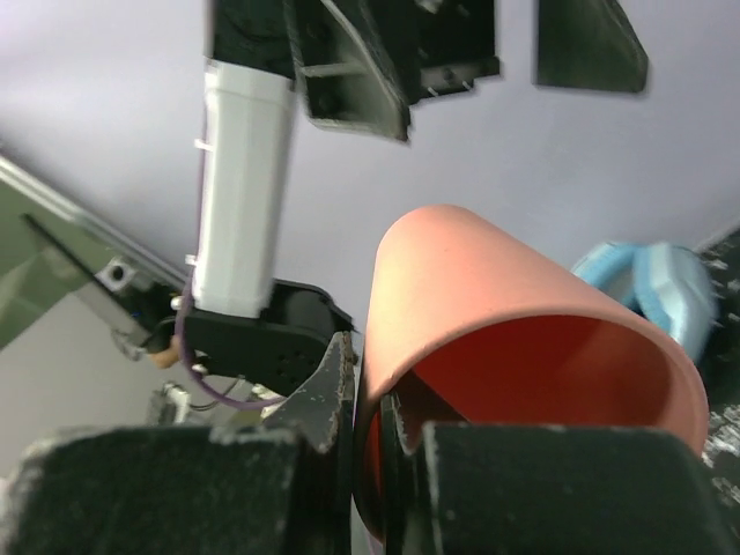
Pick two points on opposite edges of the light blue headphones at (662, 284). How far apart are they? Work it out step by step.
Actual span ≈ 15.1 cm
Opposite edges: (606, 243), (713, 321)
Span in the image = √((713 - 606)² + (321 - 243)²) = 132 px
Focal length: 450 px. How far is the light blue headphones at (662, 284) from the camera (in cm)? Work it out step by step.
Distance from the camera = focal length · actual span / span in the image = 450 · 15.1 / 132 = 51.5 cm
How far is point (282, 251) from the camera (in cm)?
71.4
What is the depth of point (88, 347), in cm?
203.9
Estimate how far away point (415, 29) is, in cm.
21.4
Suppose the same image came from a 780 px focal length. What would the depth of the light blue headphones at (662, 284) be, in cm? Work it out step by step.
Distance from the camera = focal length · actual span / span in the image = 780 · 15.1 / 132 = 89.2 cm
